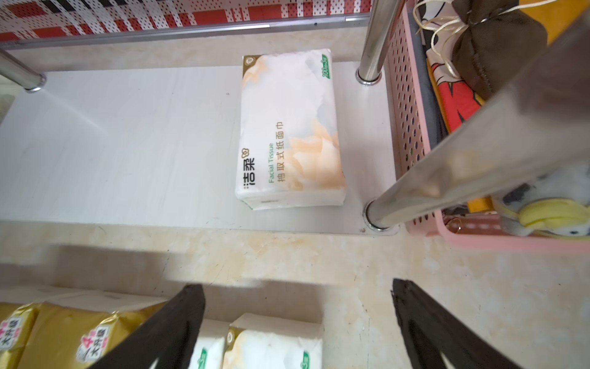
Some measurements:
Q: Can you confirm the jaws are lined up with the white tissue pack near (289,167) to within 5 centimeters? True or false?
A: true
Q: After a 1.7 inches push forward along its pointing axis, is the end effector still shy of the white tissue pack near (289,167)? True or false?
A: true
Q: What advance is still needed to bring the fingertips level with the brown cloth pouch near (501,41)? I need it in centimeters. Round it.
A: Estimated 17 centimeters.
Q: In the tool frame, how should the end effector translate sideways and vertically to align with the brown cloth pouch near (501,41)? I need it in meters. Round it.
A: It's 0.20 meters right and 0.11 meters up in the gripper's frame.
